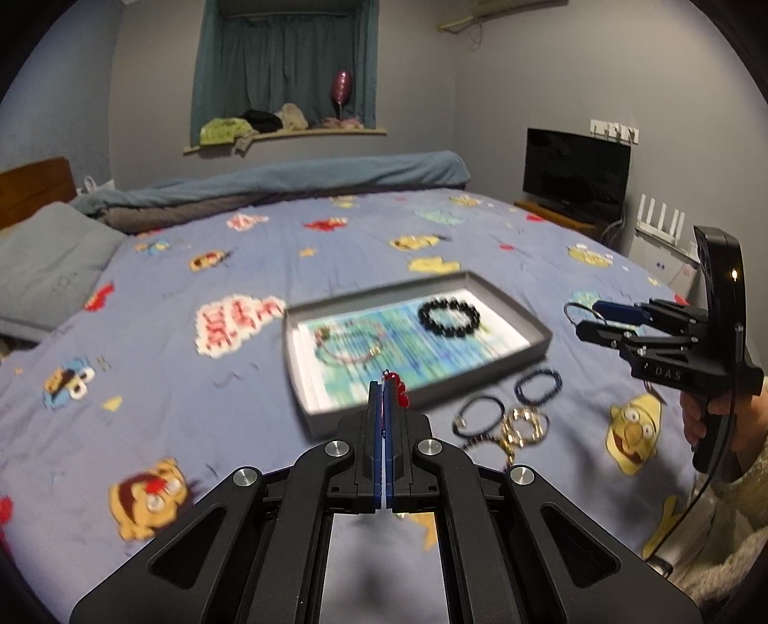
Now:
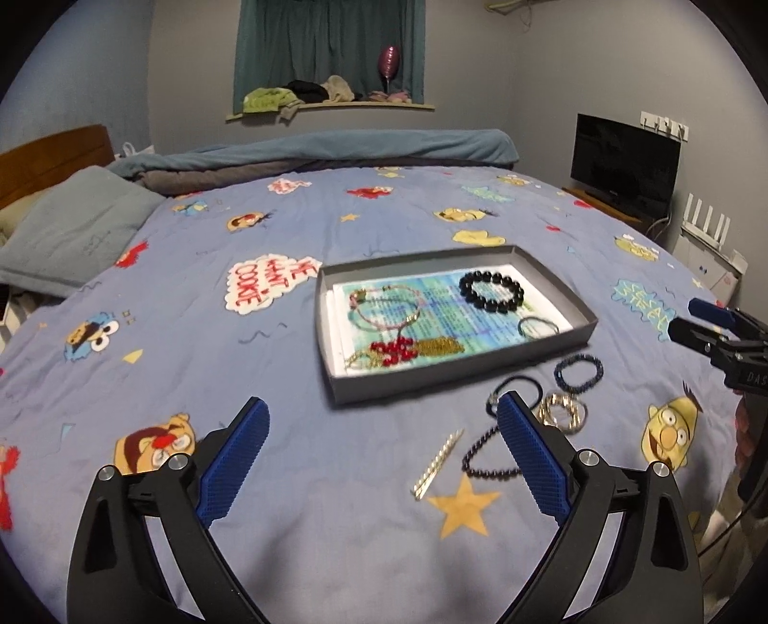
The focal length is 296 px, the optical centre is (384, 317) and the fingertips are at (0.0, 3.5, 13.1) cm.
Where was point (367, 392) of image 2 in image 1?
[341, 424]
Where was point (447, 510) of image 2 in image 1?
[428, 525]
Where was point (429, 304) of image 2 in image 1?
[391, 335]
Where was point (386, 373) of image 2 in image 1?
[355, 405]
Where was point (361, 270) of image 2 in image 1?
[323, 309]
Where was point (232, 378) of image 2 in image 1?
[211, 420]
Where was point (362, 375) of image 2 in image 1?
[334, 409]
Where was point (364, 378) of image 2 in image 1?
[336, 412]
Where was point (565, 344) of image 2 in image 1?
[522, 360]
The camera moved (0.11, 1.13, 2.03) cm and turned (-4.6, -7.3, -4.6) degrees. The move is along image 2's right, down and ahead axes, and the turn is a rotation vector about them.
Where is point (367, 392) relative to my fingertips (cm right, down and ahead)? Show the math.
Same point in image 1: (341, 424)
Lens distortion: small
Corrected for the turn = (341, 424) rotated by (4.6, 7.3, 4.6) degrees = (372, 395)
Shift in x = 372 - 367 = 5 px, too small to triangulate
Depth ≈ 23.8 cm
Right of the camera ≈ -1.3 cm
Down from the camera ≈ 6.2 cm
From the fingertips = (right, down, depth) - fingertips = (-1.3, 6.2, 23.8) - (0.0, 3.5, 13.1) = (-1.3, 2.7, 10.7) cm
Would closing now pinch that exact spot? no
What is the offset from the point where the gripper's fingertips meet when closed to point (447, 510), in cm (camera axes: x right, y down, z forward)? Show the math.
Same point in image 1: (428, 525)
Lens distortion: too large to triangulate
Depth ≈ 16.7 cm
Right of the camera ≈ 4.3 cm
Down from the camera ≈ 13.2 cm
From the fingertips = (right, down, depth) - fingertips = (4.3, 13.2, 16.7) - (0.0, 3.5, 13.1) = (4.3, 9.7, 3.6) cm
Would closing now pinch that exact spot? no
